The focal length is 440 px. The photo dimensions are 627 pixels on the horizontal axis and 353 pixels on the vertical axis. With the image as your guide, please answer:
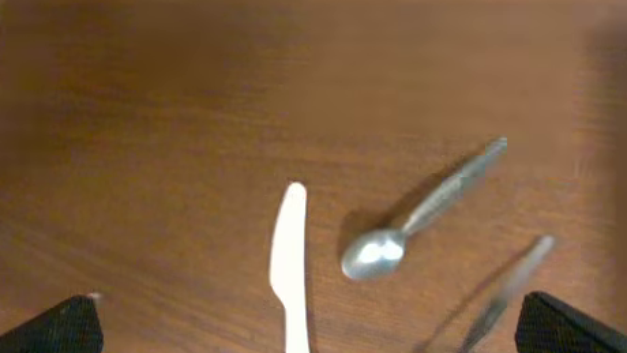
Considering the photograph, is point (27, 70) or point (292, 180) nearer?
point (292, 180)

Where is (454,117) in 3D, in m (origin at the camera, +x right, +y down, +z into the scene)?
(0.096, -0.040, 0.300)

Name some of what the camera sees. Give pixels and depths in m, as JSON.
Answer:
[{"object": "white plastic knife", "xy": [289, 284], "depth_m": 0.304}]

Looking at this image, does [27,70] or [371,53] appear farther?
[27,70]

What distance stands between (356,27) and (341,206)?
0.453 feet

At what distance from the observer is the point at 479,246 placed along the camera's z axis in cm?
27.6

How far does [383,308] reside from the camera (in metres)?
0.284

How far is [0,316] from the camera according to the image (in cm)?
36.6

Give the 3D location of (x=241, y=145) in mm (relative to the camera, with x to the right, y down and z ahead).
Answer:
(-55, -24, 340)

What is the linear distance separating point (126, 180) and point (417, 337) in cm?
25.4

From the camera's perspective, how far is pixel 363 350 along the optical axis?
28.2 cm

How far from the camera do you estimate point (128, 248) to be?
0.347 metres

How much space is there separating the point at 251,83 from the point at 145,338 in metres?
0.207

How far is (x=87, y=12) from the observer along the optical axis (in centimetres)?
41.8

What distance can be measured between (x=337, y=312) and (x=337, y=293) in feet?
0.039

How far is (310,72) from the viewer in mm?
338

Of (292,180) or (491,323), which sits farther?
(292,180)

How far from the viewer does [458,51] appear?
310 mm
